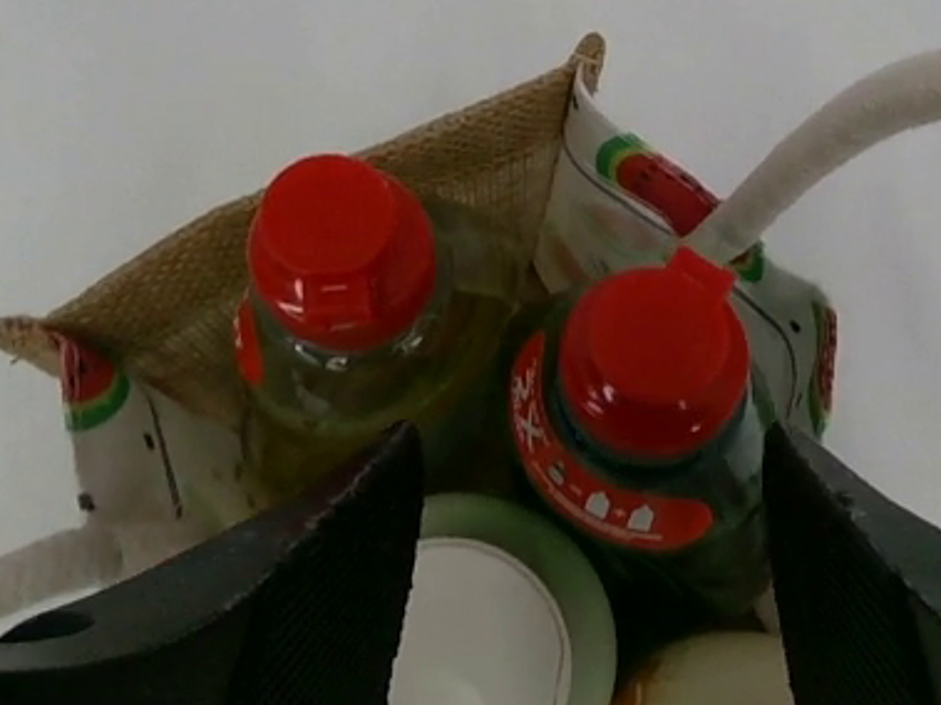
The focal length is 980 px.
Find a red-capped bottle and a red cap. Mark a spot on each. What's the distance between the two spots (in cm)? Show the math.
Red-capped bottle: pixel (373, 314), depth ≈ 15.5 cm
Red cap: pixel (654, 356), depth ≈ 14.4 cm
Gap in the image plane ≈ 4.5 cm
Depth gap = 15.5 - 14.4 = 1.1 cm
Distance = √(gap in the image plane² + depth gap²) = √(4.5² + 1.1²) = 4.6 cm
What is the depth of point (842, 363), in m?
0.369
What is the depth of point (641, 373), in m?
0.143
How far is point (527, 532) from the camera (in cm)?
20.5
